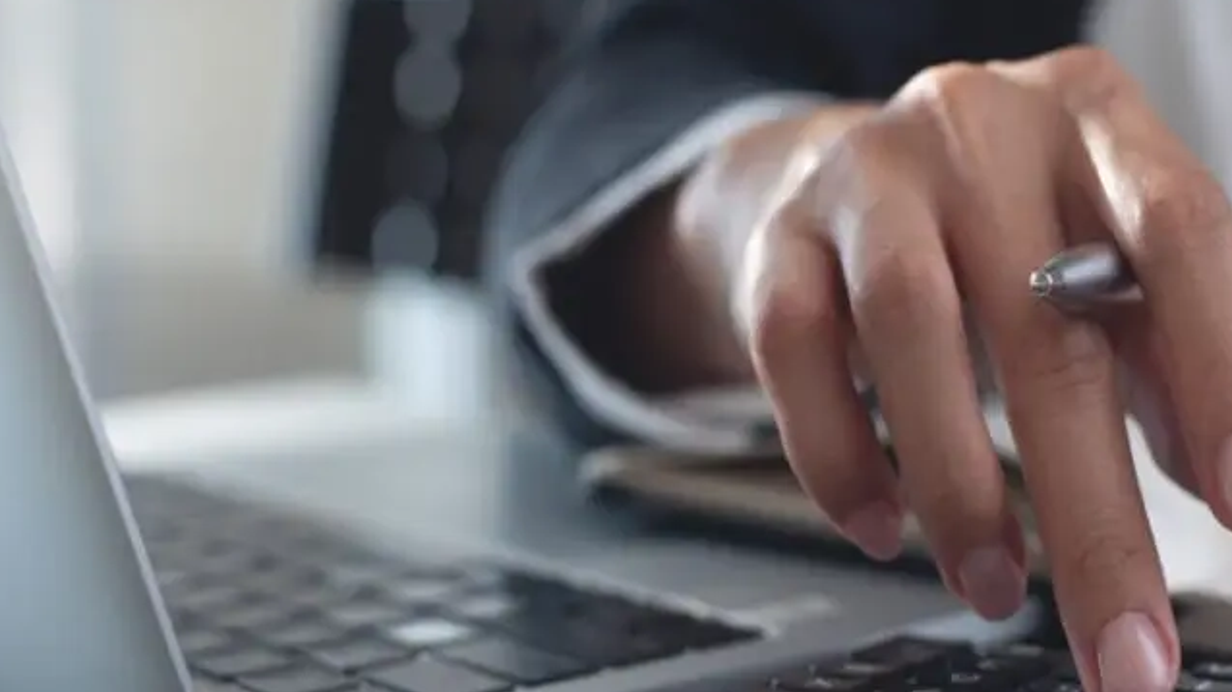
distance from the laptop keyboard near (370, 617) to the pen near (1118, 275) - 16.7 cm.
camera range to the laptop keyboard - 63.7 cm.
